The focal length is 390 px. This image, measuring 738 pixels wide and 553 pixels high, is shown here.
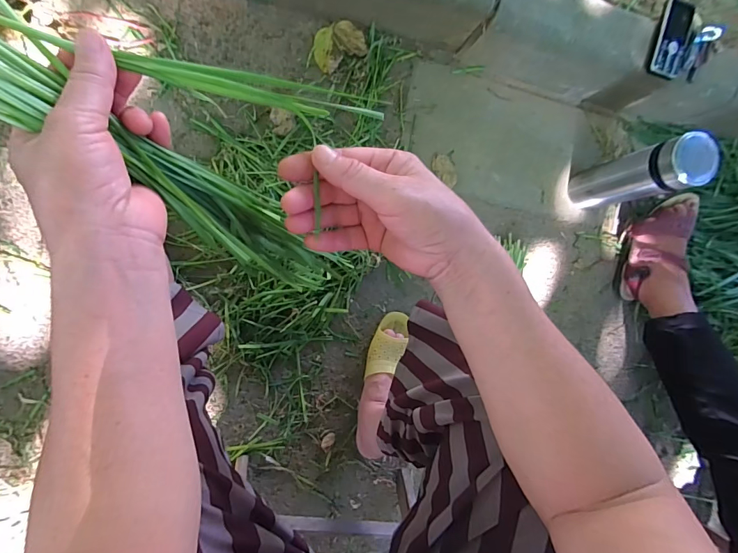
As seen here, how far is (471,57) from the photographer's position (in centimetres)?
78.7

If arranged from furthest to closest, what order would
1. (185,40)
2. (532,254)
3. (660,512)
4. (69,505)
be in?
1. (532,254)
2. (185,40)
3. (660,512)
4. (69,505)

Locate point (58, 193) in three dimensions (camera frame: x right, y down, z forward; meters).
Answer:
(-0.159, -0.042, 0.194)

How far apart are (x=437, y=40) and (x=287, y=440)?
81.8cm

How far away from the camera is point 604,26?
727 mm

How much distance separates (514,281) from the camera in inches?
11.05

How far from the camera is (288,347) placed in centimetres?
71.9

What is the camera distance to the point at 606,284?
904 mm

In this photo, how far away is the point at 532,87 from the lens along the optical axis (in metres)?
0.832

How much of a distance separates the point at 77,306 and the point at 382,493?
74.1cm

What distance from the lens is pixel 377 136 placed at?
29.76 inches

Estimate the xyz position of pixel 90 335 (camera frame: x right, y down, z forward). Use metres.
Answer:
(-0.149, 0.032, 0.200)

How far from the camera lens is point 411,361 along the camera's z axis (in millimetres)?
598

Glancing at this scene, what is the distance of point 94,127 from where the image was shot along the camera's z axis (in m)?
0.207

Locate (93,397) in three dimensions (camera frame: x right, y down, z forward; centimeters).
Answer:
(-14.8, 6.5, 20.1)

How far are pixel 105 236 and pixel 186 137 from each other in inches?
22.11

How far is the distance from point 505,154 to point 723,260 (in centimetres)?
53.7

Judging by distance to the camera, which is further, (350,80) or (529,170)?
(529,170)

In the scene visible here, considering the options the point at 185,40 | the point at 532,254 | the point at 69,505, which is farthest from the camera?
the point at 532,254

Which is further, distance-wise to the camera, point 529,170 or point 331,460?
point 529,170

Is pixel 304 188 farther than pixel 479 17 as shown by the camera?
No

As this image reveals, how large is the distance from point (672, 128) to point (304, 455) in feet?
3.507

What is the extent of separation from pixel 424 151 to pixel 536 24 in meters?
0.266
